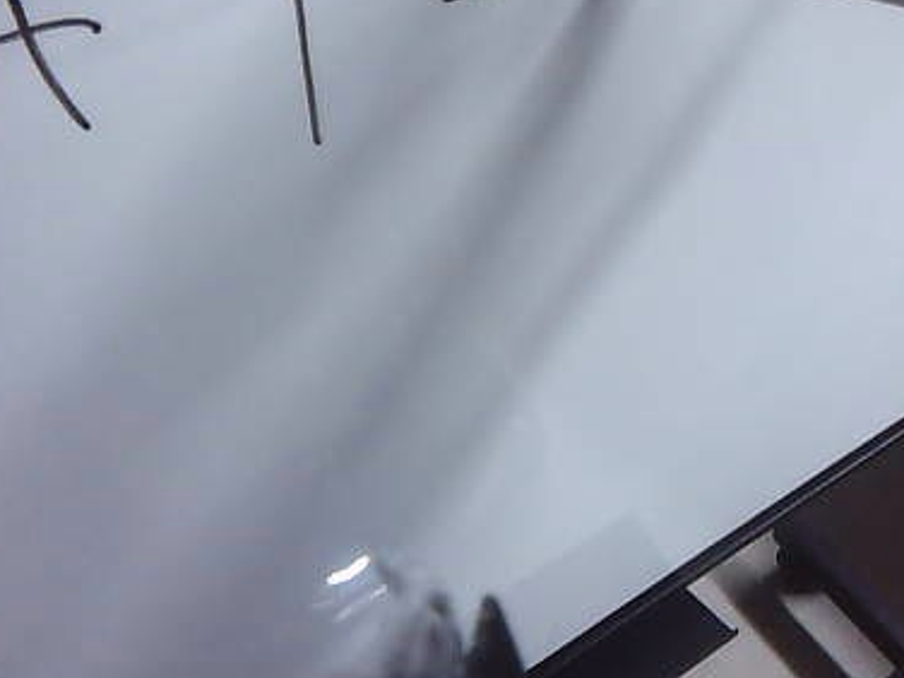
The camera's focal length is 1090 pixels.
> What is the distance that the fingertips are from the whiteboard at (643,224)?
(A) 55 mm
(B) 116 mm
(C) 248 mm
C
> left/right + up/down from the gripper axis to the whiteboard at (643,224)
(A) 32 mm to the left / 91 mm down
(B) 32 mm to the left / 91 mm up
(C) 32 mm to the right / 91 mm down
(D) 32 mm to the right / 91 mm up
C
